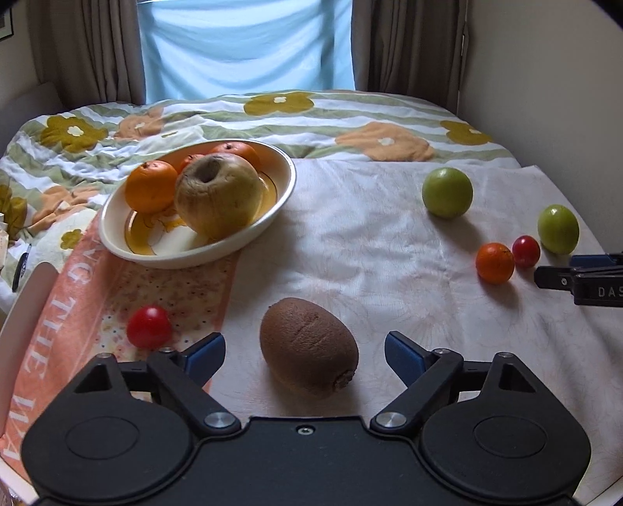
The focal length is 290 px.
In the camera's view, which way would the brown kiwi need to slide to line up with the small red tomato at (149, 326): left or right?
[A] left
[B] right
A

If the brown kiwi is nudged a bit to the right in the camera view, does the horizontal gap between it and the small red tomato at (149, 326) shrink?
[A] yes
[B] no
B

